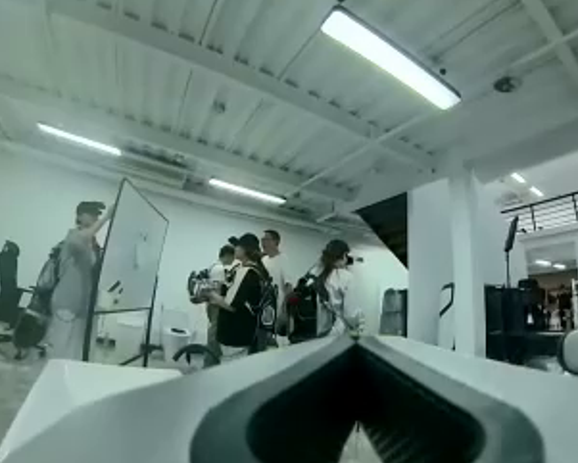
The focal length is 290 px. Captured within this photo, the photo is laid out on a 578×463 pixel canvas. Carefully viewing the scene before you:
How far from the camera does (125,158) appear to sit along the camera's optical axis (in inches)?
159.64

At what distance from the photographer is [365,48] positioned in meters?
1.480

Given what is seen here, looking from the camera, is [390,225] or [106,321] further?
[390,225]

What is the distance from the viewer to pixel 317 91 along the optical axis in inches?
94.95

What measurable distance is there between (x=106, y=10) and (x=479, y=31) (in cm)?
273.8

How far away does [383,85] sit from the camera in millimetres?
2184

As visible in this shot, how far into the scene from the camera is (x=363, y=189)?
426.4 cm

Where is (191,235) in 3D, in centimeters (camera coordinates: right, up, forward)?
(-159.7, -7.9, 478.8)

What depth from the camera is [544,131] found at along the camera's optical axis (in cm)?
202.0

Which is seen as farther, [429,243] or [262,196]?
[262,196]

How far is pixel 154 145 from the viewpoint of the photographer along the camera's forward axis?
3.412 m

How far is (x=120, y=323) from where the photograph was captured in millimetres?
3760

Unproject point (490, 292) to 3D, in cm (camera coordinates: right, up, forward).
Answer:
(226.1, -78.0, 282.1)

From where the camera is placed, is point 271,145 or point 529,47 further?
point 271,145

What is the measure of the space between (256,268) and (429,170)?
2.245 meters

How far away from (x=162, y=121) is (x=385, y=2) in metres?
2.815

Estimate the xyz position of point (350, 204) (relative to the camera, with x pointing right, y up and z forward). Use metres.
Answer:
(0.968, 0.420, 4.518)

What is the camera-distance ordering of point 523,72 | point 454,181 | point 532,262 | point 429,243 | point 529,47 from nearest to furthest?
point 529,47 < point 523,72 < point 454,181 < point 429,243 < point 532,262

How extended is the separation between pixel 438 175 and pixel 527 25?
6.331 feet

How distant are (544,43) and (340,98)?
1.772 meters

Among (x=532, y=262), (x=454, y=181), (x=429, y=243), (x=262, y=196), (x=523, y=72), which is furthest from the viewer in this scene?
(x=532, y=262)

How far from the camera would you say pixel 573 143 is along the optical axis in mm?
2023

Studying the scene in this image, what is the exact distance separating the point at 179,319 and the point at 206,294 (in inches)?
104.76
